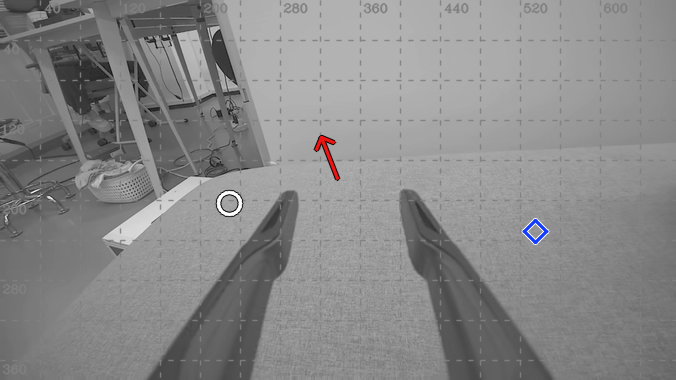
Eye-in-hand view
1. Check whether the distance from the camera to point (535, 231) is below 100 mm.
no
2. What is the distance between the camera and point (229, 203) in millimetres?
378 mm
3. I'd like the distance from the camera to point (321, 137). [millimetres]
698 mm
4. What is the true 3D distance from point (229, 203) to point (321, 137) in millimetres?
372 mm
